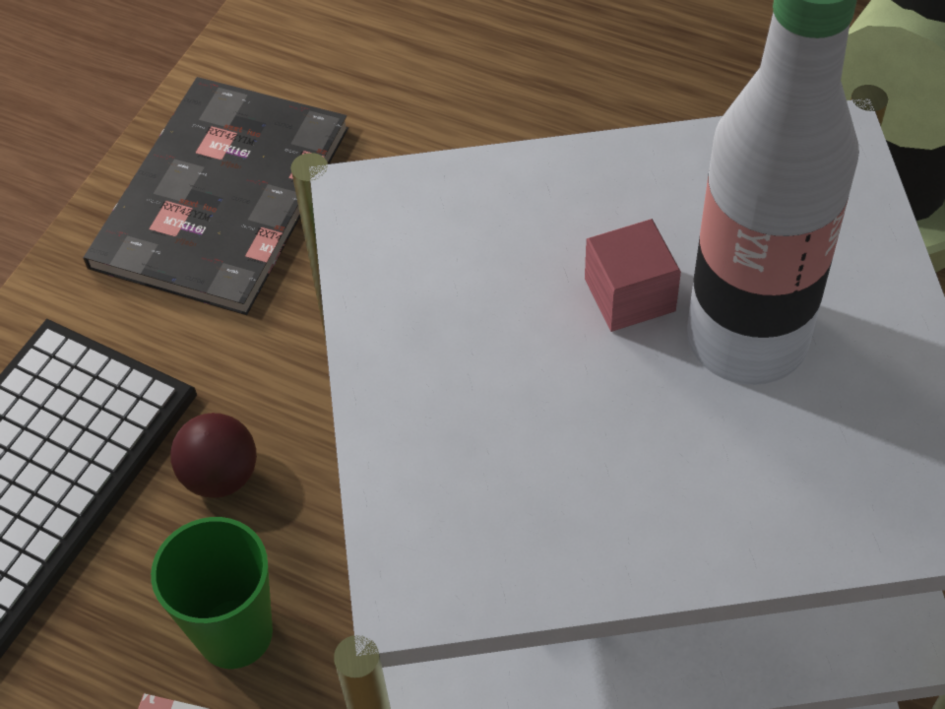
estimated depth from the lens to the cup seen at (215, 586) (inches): 38.8
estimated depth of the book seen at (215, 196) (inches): 46.4
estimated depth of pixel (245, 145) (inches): 47.5
